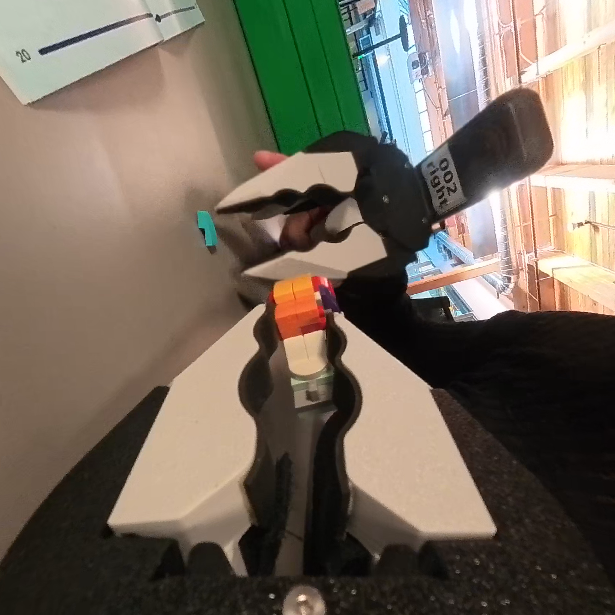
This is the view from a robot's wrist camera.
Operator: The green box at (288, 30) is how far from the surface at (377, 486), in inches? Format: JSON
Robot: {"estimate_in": 18.8}
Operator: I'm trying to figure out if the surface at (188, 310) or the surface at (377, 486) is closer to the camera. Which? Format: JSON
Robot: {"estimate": "surface at (377, 486)"}
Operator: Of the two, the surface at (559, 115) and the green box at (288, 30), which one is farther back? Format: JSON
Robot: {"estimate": "surface at (559, 115)"}
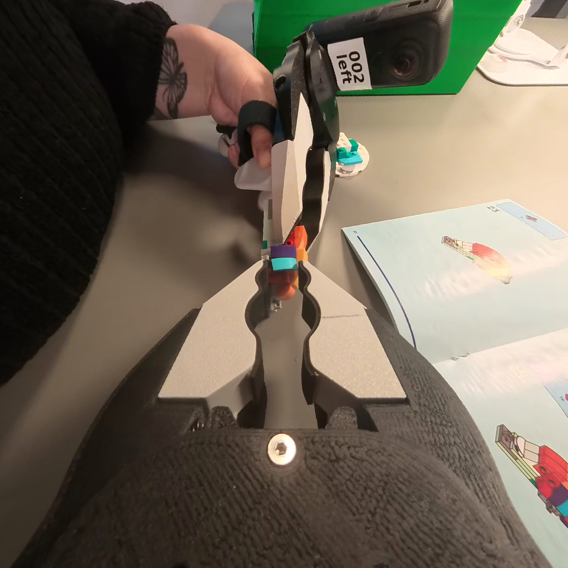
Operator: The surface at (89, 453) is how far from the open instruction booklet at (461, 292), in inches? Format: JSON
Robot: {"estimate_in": 8.1}
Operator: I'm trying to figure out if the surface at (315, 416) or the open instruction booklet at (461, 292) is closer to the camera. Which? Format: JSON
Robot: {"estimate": "surface at (315, 416)"}
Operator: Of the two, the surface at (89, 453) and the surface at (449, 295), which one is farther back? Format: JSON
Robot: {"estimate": "surface at (449, 295)"}
